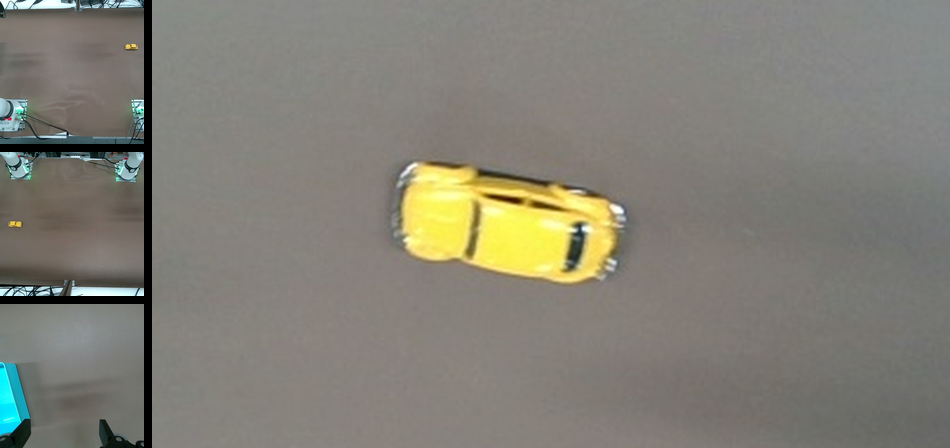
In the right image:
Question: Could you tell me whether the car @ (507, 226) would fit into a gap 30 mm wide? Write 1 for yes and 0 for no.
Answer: 0

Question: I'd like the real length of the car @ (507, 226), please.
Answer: roughly 111 mm

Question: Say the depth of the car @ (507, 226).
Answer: roughly 427 mm

